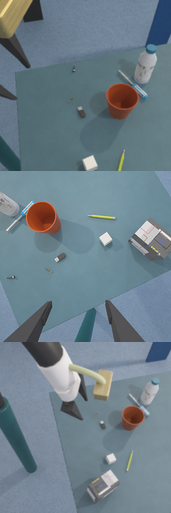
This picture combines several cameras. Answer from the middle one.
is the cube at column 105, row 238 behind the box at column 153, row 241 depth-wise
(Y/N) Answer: Y
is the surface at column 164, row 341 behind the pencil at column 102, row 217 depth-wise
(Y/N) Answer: Y
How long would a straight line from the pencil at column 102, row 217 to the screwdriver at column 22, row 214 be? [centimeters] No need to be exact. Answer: 28 centimeters
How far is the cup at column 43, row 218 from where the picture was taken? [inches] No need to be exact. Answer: 17 inches
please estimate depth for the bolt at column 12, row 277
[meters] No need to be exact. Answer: 0.45 meters
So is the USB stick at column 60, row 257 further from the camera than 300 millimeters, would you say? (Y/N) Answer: Y
